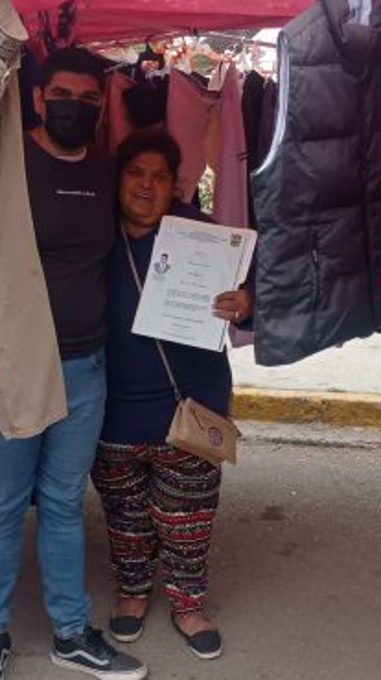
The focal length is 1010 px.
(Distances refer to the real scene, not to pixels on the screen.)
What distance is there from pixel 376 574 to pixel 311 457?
4.40ft

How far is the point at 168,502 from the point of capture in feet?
10.8

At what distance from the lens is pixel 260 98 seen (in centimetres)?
356

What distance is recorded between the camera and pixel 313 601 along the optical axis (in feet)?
12.1

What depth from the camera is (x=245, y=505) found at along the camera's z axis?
178 inches

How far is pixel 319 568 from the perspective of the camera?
3942 millimetres

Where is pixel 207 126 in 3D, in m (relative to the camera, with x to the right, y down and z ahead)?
(0.06, -0.76, 3.55)

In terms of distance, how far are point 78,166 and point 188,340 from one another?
62 centimetres

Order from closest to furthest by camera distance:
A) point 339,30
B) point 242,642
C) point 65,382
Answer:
point 339,30 → point 65,382 → point 242,642

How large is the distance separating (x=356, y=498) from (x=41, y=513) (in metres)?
1.98

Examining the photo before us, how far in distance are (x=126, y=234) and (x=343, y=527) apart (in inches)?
73.3

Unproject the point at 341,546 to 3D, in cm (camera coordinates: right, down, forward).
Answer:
(60, 82, 413)

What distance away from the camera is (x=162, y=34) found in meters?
4.10

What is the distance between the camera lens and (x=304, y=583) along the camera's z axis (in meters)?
3.83

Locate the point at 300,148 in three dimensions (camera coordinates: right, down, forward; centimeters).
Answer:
(26, -44, 232)

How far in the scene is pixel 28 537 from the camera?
161 inches

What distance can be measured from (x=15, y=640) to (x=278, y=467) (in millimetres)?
2004

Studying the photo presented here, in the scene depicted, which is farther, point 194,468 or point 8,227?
point 194,468

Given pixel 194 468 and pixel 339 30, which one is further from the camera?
pixel 194 468

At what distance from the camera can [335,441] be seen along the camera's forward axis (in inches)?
214

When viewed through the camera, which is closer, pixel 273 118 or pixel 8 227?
pixel 8 227

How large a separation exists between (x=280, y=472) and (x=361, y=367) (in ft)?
5.58

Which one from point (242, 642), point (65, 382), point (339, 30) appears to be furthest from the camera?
point (242, 642)
